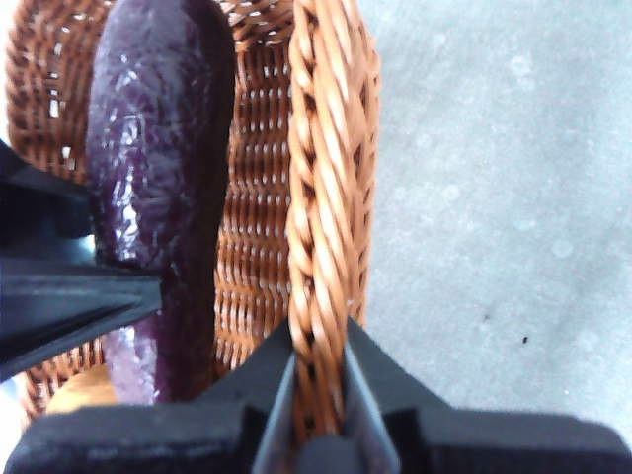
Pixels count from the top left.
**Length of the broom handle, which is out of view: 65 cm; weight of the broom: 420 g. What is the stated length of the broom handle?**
65 cm

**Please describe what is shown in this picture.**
The picture shows a brown wicker basket holding a glossy, dark purple, elongated object, with a grey surface to the right and dark gripper parts at the left and bottom edges.

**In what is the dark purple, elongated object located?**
In the wicker basket

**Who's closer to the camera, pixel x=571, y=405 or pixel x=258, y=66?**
Pixel x=258, y=66.

